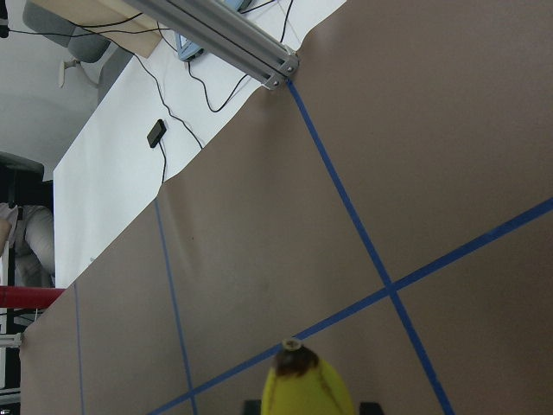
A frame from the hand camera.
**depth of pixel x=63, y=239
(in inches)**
About 56.8 inches

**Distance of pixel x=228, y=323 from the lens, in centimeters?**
About 62.9 centimeters

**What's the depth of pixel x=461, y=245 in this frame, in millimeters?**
About 416 millimeters

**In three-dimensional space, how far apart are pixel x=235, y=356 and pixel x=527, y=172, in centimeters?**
About 45.8 centimeters

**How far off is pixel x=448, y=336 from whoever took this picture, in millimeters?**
About 408 millimeters

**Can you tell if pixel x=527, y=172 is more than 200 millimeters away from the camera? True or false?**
True

